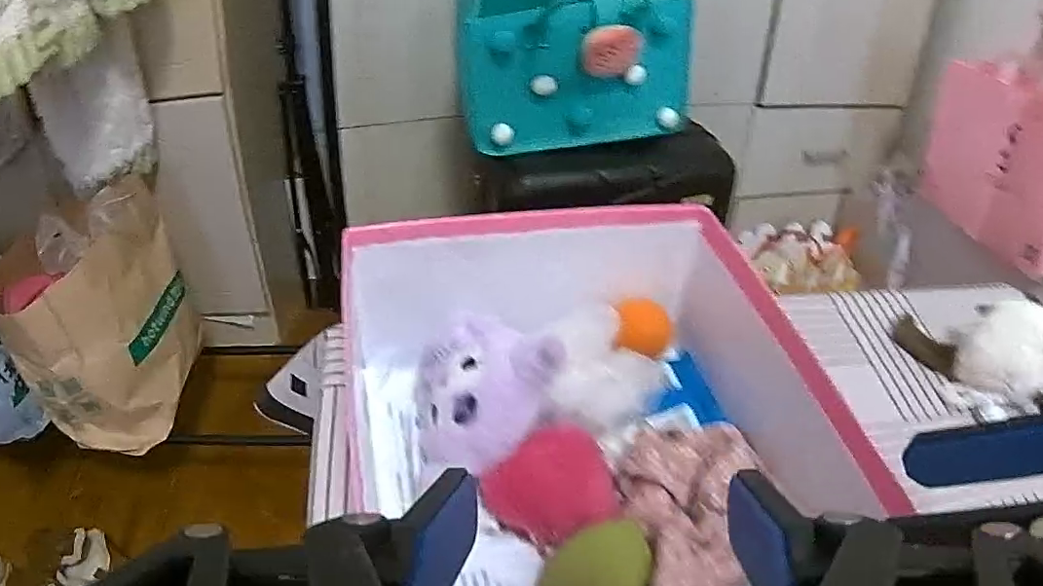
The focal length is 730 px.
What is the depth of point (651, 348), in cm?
42.5
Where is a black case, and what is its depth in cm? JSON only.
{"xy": [605, 173], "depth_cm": 94.0}
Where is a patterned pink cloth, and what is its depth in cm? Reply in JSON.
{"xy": [692, 504], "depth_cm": 33.5}
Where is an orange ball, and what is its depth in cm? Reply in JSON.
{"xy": [644, 326], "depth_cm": 42.2}
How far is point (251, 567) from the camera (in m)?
0.089
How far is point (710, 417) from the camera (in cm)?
41.0
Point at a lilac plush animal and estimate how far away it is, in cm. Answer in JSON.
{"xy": [483, 392], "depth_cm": 33.0}
